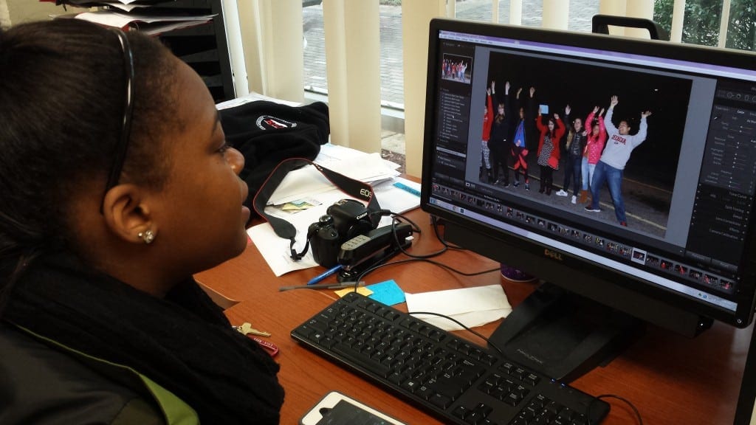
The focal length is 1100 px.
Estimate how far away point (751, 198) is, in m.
1.296
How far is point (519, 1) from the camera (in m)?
2.045
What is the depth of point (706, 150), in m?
1.316
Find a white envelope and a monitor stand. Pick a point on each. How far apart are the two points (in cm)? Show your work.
White envelope: at (461, 306), depth ≈ 158.6 cm
Monitor stand: at (565, 333), depth ≈ 149.8 cm
Gap across the image ≈ 13.9 cm
Depth gap = 158.6 - 149.8 = 8.8 cm
Straight-line distance = √(gap across the image² + depth gap²) = √(13.9² + 8.8²) = 16.5 cm
